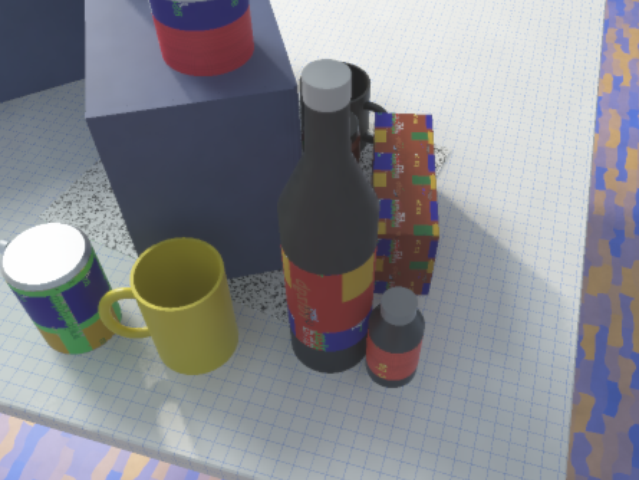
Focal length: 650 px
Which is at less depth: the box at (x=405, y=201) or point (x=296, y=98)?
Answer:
Point (x=296, y=98)
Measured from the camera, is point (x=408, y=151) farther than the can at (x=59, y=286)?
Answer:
Yes
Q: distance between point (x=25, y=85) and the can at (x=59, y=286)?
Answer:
42.9 cm
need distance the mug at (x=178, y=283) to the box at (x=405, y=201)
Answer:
22.7 cm
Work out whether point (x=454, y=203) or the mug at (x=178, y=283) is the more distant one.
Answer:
Point (x=454, y=203)
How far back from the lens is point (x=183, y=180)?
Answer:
56.4 cm
